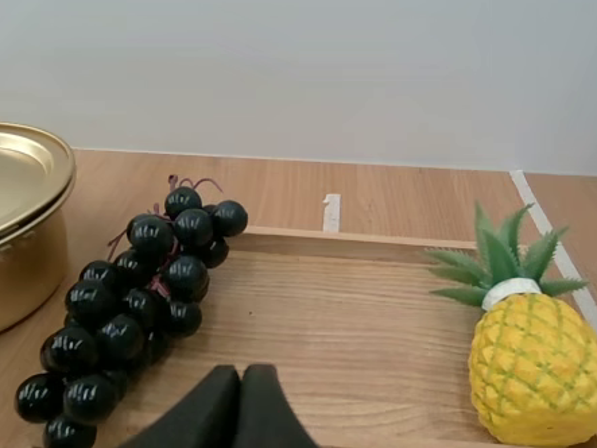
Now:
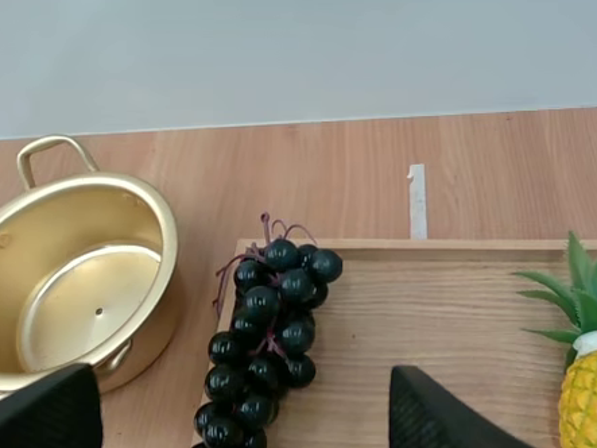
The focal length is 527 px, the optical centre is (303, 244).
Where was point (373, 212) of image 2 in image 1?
[286, 224]
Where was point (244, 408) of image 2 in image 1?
[108, 328]
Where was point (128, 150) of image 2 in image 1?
hidden
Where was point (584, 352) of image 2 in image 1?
[493, 305]
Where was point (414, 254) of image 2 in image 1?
[324, 247]
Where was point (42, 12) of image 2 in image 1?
out of view
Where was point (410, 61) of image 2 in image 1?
[334, 101]
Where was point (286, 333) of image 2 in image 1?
[174, 268]
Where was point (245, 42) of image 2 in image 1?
[183, 61]
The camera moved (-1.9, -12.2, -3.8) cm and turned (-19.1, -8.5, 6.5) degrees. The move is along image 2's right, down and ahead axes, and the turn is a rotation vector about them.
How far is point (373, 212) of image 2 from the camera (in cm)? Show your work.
Same point in image 1: (286, 224)
Lens distortion: small
Without the rotation = (286, 224) rotated by (19.1, 8.5, -6.5) degrees = (354, 36)
Parallax in y = 36 - 212 = -176 px
Pixels from centre = 36 - 244 = -208 px
Depth = (focal length * move down - pixels from centre * move ahead) / parallax = (527 * (-12.2) - (-208) * (-3.8)) / (-176) = (-6429.4 - 790.4) / (-176) = -7219.8 / (-176) = 41.0 cm
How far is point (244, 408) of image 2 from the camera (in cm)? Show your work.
Same point in image 1: (108, 328)
Lens distortion: small
Without the rotation = (108, 328) rotated by (19.1, 8.5, -6.5) degrees = (194, 167)
Parallax in y = 167 - 408 = -241 px
Pixels from centre = 167 - 244 = -77 px
Depth = (focal length * move down - pixels from centre * move ahead) / parallax = (527 * (-12.2) - (-77) * (-3.8)) / (-241) = (-6429.4 - 292.6) / (-241) = -6722 / (-241) = 27.9 cm
